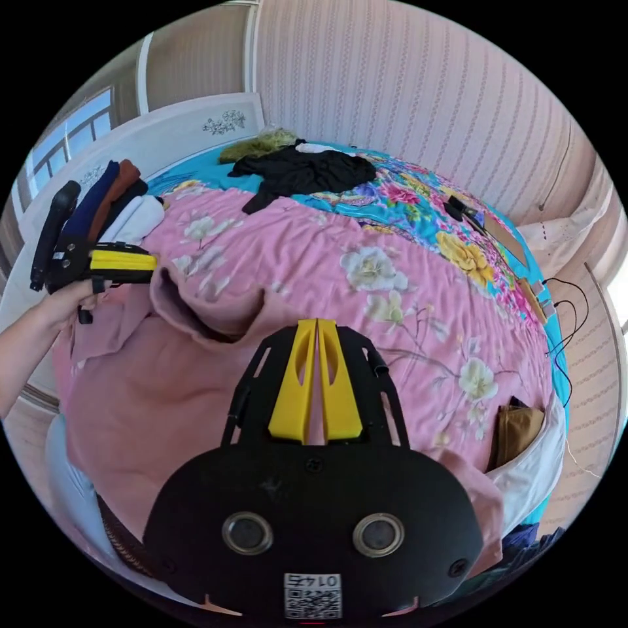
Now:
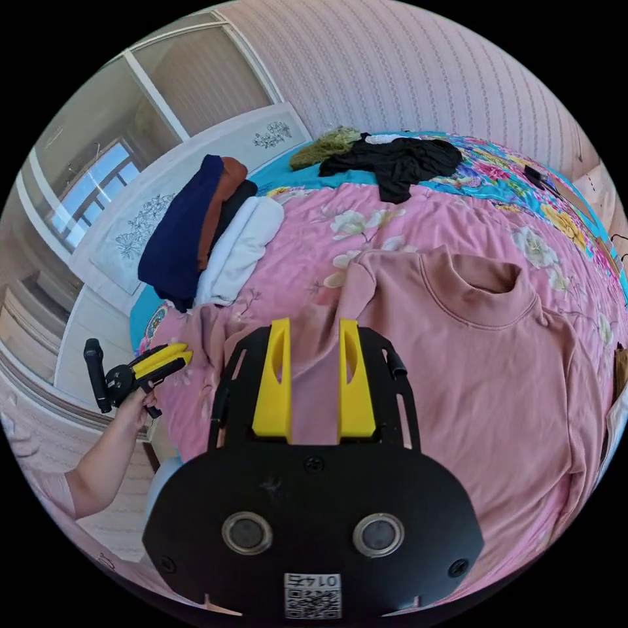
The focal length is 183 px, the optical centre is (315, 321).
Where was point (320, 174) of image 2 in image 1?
[230, 173]
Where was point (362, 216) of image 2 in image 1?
[212, 223]
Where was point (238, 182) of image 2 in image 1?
[128, 184]
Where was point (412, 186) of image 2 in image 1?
[279, 198]
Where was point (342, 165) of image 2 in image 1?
[249, 168]
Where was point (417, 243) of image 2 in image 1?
[229, 255]
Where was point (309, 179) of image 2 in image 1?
[217, 177]
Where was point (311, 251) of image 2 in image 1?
[161, 251]
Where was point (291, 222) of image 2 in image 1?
[168, 219]
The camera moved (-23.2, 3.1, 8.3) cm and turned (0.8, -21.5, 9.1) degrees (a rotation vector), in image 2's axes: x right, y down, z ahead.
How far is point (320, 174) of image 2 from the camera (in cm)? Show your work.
In image 1: (230, 173)
Lens distortion: too large to triangulate
Depth by eye ≈ 59.7 cm
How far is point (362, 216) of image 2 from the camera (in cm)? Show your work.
In image 1: (212, 223)
Lens distortion: too large to triangulate
Depth by eye ≈ 35.7 cm
